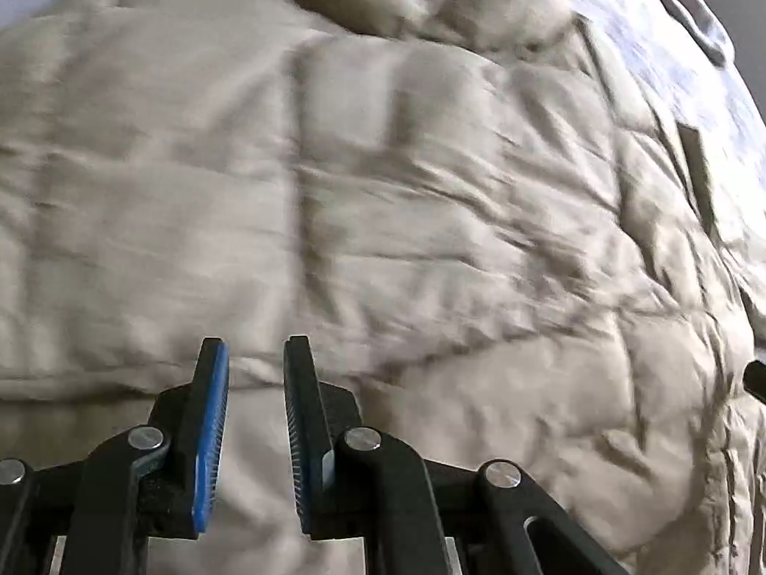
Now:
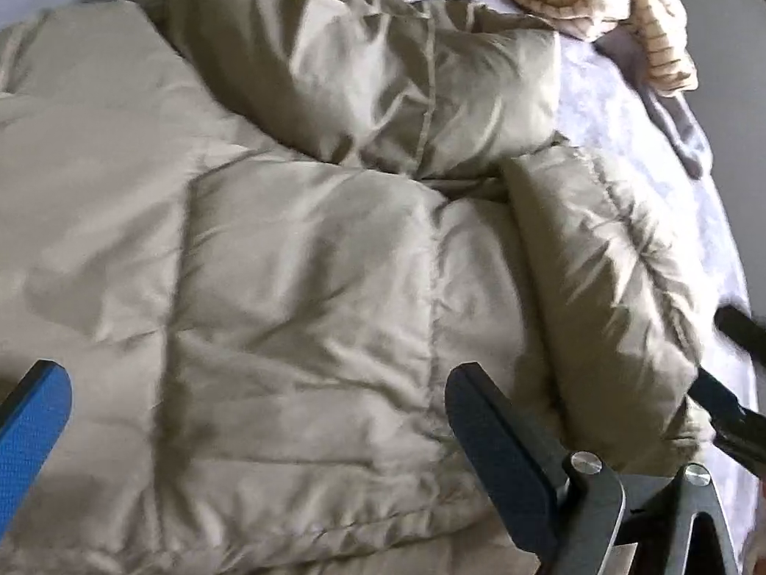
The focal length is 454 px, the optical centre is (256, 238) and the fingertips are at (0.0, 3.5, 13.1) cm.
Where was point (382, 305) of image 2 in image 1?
[458, 136]
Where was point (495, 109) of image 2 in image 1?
out of view
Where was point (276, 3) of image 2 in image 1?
out of view
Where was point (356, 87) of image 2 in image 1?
out of view
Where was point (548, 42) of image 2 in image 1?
out of view
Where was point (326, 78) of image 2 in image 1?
out of view
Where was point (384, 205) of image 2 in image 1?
[445, 65]
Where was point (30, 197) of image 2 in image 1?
[163, 77]
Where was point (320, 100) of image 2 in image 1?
out of view
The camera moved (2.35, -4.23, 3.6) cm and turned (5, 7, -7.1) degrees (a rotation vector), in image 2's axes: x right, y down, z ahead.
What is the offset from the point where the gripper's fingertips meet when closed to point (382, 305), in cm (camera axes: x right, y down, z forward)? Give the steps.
Same point in image 1: (458, 136)
Lens distortion: too large to triangulate
Depth ≈ 15.8 cm
Right of the camera = (x - centre x) × depth / focal length = (382 - 256) × 15.8 / 454 = 4.4 cm
Down from the camera = (y - centre y) × depth / focal length = (305 - 238) × 15.8 / 454 = 2.3 cm
Offset = (right, down, depth) - fingertips = (4.4, 2.3, 15.8) - (0.0, 3.5, 13.1) = (4.4, -1.2, 2.7) cm
Is that point where the fingertips would close? no
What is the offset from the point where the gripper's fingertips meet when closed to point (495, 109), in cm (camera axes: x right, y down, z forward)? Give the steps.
Same point in image 1: out of view, so can't triangulate
Depth ≈ 20.1 cm
Right of the camera ≈ 12.1 cm
Down from the camera ≈ -6.5 cm
Offset = (right, down, depth) - fingertips = (12.1, -6.5, 20.1) - (0.0, 3.5, 13.1) = (12.1, -10.0, 7.0) cm
Is that point where the fingertips would close? no
